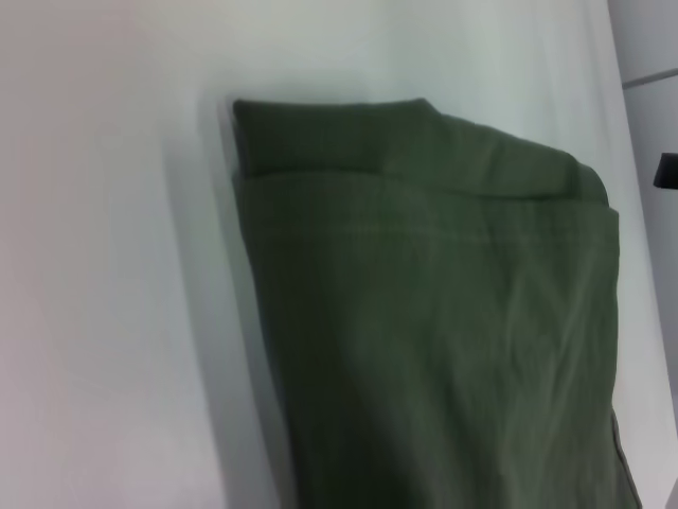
Please estimate how far the spot at (194, 222) lies from the spot at (69, 305).
1. 17 cm
2. 10 cm
3. 29 cm
4. 5 cm
4
Please estimate how far the spot at (152, 271) lies from the spot at (21, 350).
1. 5 cm
2. 14 cm
3. 22 cm
4. 8 cm
1
Please estimate how far the spot at (194, 291) lies from the spot at (29, 293).
1. 3 cm
2. 6 cm
2
Would you say the spot at (194, 291) or the spot at (21, 350) is farther from the camera?
1. the spot at (194, 291)
2. the spot at (21, 350)
1
Tell me the distance between the camera and the spot at (29, 293).
1. 9 cm
2. 13 cm
3. 18 cm
3
I'd like the distance from the camera to the spot at (152, 271).
1. 36 cm
2. 22 cm
2
depth check: the spot at (38, 81) beyond the spot at (194, 222)?
1. Yes
2. No
2
what is distance of the spot at (69, 305) to the camera
1. 19 cm
2. 29 cm
1
